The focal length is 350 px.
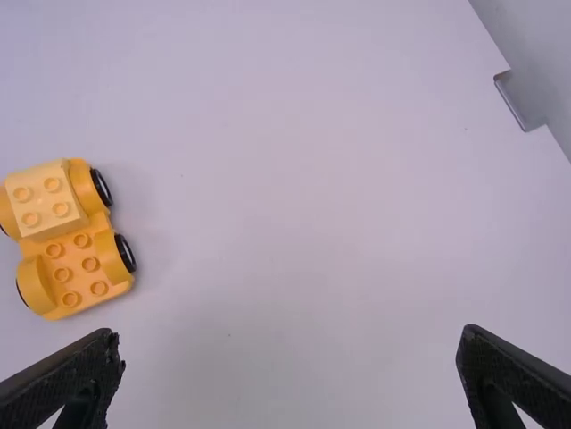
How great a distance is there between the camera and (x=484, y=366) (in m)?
0.082

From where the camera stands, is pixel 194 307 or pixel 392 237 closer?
pixel 194 307

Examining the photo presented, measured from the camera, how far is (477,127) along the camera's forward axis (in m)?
0.324

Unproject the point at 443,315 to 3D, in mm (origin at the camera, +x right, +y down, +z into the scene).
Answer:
(123, 75, 271)

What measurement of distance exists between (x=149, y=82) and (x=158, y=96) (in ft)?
0.043

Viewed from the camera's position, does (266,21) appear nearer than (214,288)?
No

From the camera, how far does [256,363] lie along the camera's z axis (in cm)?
23.5

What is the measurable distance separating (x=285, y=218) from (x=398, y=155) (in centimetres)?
11.6

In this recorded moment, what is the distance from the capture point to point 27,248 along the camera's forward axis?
0.207 meters

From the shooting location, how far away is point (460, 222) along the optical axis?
0.295 metres

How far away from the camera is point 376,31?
0.327m

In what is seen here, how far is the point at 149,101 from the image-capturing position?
0.265 meters

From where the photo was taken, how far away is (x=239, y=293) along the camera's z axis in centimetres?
24.4

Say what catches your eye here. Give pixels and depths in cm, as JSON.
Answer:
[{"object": "lighter yellow block", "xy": [45, 199], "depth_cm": 19.9}]

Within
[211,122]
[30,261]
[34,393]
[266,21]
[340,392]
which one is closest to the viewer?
[34,393]

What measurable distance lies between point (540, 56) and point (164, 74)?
1.176 ft

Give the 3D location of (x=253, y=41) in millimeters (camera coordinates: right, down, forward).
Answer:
(-28, -151, 297)

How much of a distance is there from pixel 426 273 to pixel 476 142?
13.6 cm
